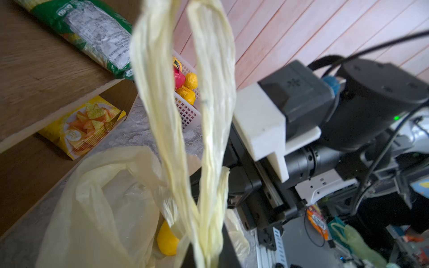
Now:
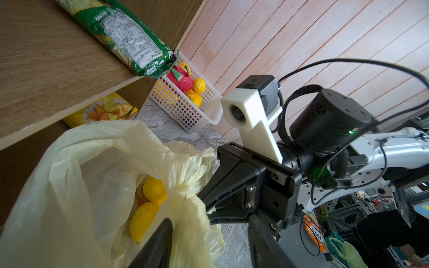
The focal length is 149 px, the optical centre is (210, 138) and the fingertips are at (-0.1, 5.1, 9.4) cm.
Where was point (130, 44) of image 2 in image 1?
[104, 42]
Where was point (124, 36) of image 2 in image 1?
[96, 33]
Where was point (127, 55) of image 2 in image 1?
[102, 55]
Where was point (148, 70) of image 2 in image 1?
[128, 72]
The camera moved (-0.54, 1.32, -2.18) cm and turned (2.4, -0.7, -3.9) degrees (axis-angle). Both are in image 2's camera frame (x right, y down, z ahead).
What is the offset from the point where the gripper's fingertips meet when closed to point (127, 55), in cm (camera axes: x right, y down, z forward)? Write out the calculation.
Match in image 1: (102, 55)
Lens distortion: small, but non-square pixels can throw off triangulation
Estimated depth ~ 19.0 cm
Right of the camera ~ -10.5 cm
Down from the camera ~ -9.9 cm
From the fingertips = (right, down, depth) - fingertips = (-10.5, -9.9, 19.0) - (-0.1, 5.1, 9.4) = (-10.4, -15.0, 9.6) cm
Between the fingers? no
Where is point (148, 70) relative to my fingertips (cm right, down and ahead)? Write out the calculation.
Match in image 1: (128, 72)
Lens distortion: small
Corrected for the turn = (128, 72) rotated by (-2.4, 0.7, 3.9) degrees = (136, 75)
Disparity in x = 136 - 148 = -12 px
Pixels from centre = 136 - 210 = -74 px
Depth = (focal length * move right - pixels from centre * move ahead) / disparity = (149 * (-0.54) - (-74) * (-2.18)) / (-12) = (-80.46 - 161.32) / (-12) = -241.78 / (-12) = 20.1 cm
Right of the camera ~ -8.4 cm
Down from the camera ~ -8.5 cm
From the fingertips = (right, down, depth) - fingertips = (-8.4, -8.5, 20.1) - (-0.1, 5.1, 9.4) = (-8.3, -13.6, 10.7) cm
Between the fingers? no
